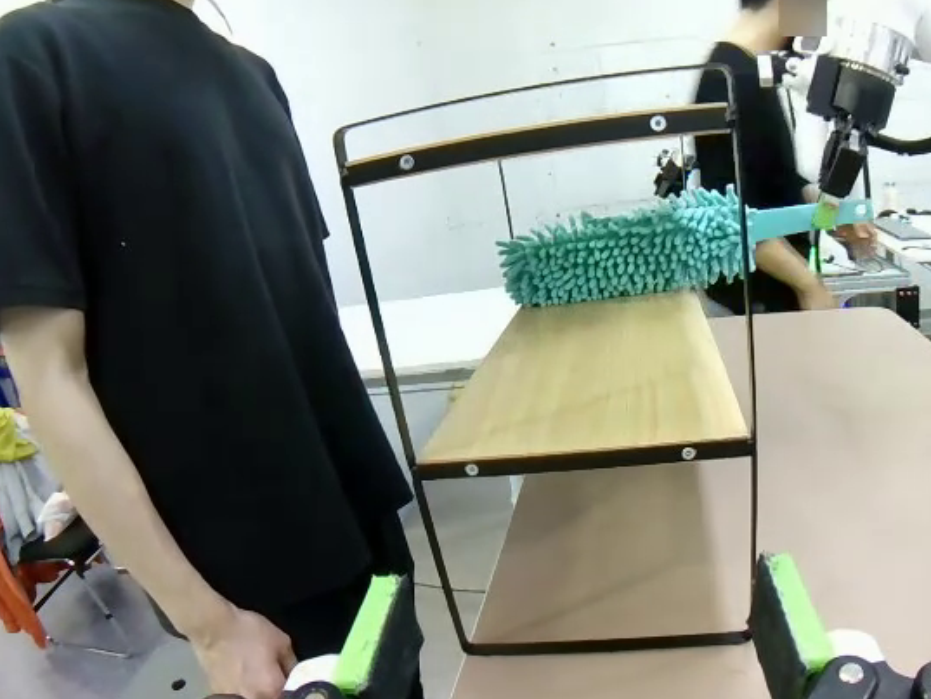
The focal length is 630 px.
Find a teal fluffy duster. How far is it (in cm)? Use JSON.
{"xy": [682, 243], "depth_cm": 64.5}
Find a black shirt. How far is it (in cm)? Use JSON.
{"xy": [149, 205], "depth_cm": 37.6}
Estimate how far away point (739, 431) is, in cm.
34.4
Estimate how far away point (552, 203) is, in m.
3.468
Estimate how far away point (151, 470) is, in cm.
40.6
